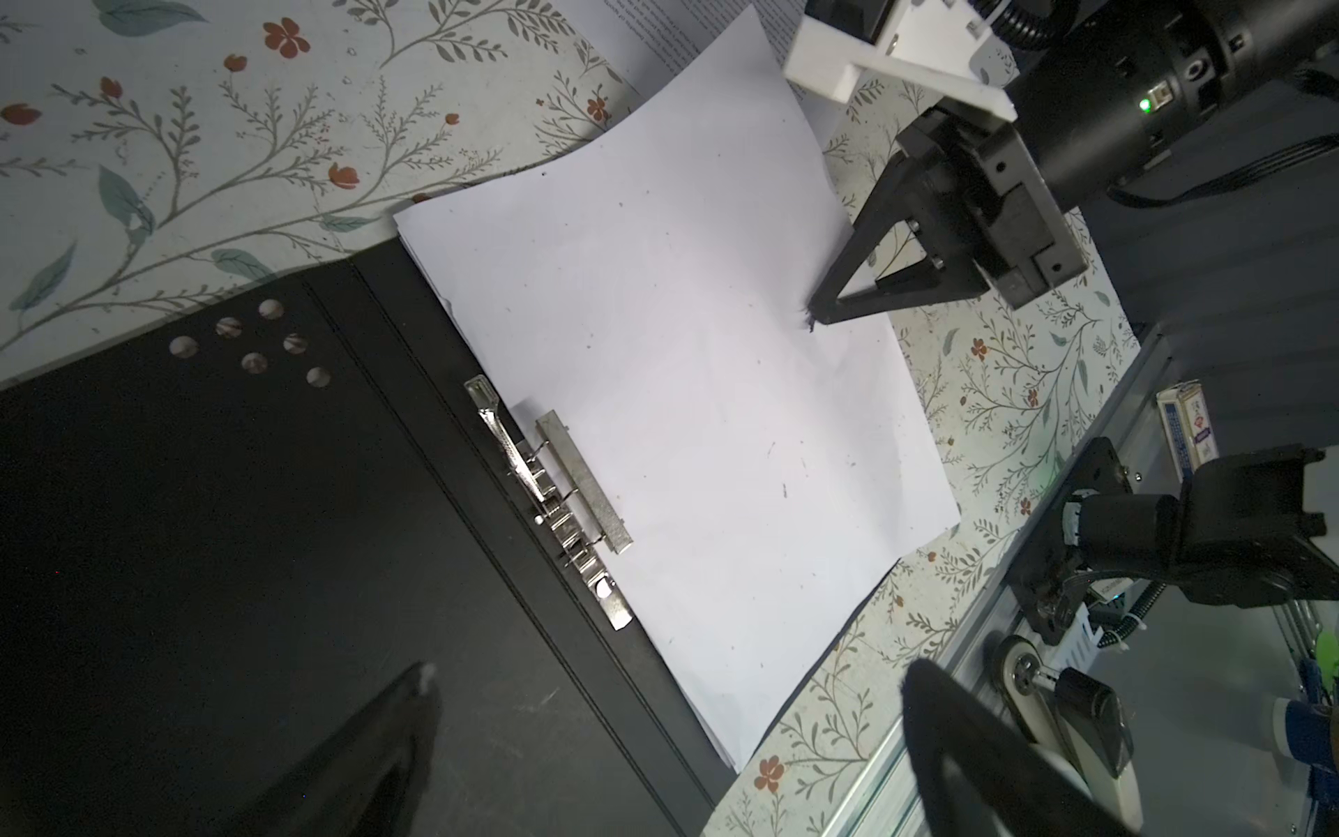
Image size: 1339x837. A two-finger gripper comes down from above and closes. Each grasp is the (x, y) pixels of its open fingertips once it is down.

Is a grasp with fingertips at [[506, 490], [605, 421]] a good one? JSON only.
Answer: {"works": true}

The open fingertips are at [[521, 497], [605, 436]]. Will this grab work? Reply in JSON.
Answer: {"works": true}

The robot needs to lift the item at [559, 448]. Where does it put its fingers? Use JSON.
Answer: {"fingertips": [[548, 505], [603, 464]]}

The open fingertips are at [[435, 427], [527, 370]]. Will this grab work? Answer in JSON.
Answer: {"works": true}

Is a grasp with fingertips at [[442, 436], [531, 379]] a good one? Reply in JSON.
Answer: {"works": true}

